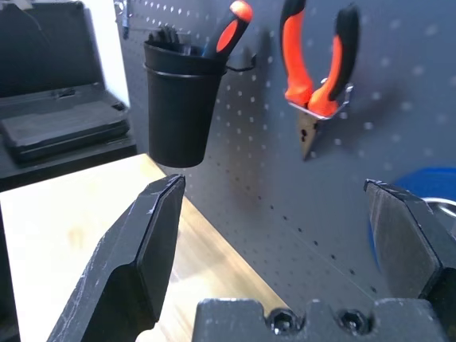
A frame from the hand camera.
Which would survive longer if the image were gradually cropped from the right: the orange-and-black-handled pliers at (321, 102) or the red-handled screwdriver at (232, 26)?
(A) the red-handled screwdriver
(B) the orange-and-black-handled pliers
Answer: A
To correct an aim that landed on the orange-and-black-handled pliers at (321, 102) when the red-handled screwdriver at (232, 26) was the target, which way in the image should it move, right or left?
(A) left
(B) right
Answer: A
